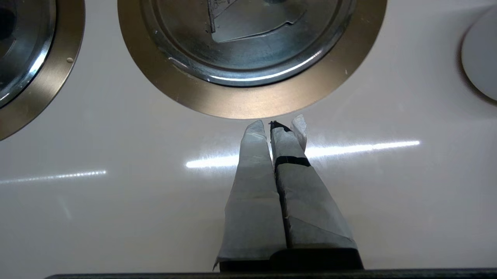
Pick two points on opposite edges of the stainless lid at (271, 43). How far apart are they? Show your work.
Actual size ≈ 19.2 cm
Edges: (155, 43), (334, 43)
Size in pixels = 334 - 155 = 179 px
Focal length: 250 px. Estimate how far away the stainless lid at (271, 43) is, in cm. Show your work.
Distance = focal length · actual size / size in pixels = 250 · 19.2 / 179 = 26.8 cm
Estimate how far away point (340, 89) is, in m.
0.256
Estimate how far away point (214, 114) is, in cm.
25.9
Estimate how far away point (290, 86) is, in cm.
26.2
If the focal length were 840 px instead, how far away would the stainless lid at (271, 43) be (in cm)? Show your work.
Distance = focal length · actual size / size in pixels = 840 · 19.2 / 179 = 90.1 cm
